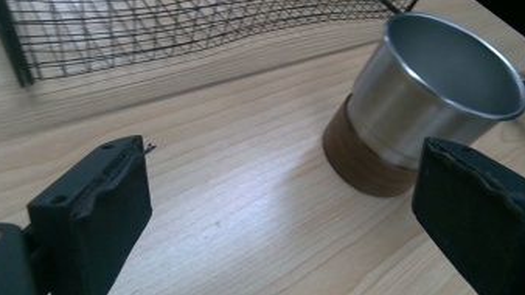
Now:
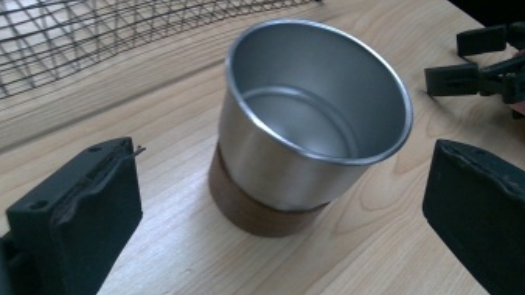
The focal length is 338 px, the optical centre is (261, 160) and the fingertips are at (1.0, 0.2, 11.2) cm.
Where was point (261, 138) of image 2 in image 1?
[409, 88]
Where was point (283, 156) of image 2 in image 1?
[424, 103]
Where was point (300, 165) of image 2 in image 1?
[439, 113]
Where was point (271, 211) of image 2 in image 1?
[388, 166]
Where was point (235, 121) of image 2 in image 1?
[388, 78]
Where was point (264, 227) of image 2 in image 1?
[375, 183]
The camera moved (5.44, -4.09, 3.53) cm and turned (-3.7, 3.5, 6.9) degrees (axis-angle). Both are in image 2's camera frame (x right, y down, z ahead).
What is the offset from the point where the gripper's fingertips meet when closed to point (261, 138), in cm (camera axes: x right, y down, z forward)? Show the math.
Same point in image 1: (409, 88)
Lens distortion: small
With the camera's turn undone = (409, 88) rotated by (3.7, -3.5, -6.9) degrees = (377, 51)
Shift in x = 377 - 261 = 116 px
Pixels from centre = 377 - 261 = 116 px
Depth = (focal length * move right - pixels from centre * move ahead) / shift = (338 * 5.44 - 116 * 3.53) / 116 = (1838.72 - 409.48) / 116 = 1429.24 / 116 = 12.3 cm
Right of the camera = (x - centre x) * depth / focal length = (261 - 261) * 12.3 / 338 = 0.0 cm
Down from the camera = (y - centre y) * depth / focal length = (138 - 160) * 12.3 / 338 = -0.8 cm
From the fingertips = (right, down, depth) - fingertips = (0.0, -0.8, 12.3) - (1.0, 0.2, 11.2) = (-1.0, -1.0, 1.1) cm
Between the fingers? maybe
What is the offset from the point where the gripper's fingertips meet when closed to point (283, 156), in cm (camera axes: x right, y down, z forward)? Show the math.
Same point in image 1: (424, 103)
Lens distortion: small
With the camera's turn undone = (424, 103) rotated by (3.7, -3.5, -6.9) degrees = (392, 64)
Shift in x = 392 - 283 = 109 px
Pixels from centre = 392 - 261 = 131 px
Depth = (focal length * move right - pixels from centre * move ahead) / shift = (338 * 5.44 - 131 * 3.53) / 109 = (1838.72 - 462.43) / 109 = 1376.29 / 109 = 12.6 cm
Right of the camera = (x - centre x) * depth / focal length = (283 - 261) * 12.6 / 338 = 0.8 cm
Down from the camera = (y - centre y) * depth / focal length = (156 - 160) * 12.6 / 338 = -0.1 cm
From the fingertips = (right, down, depth) - fingertips = (0.8, -0.1, 12.6) - (1.0, 0.2, 11.2) = (-0.2, -0.3, 1.4) cm
Between the fingers? no
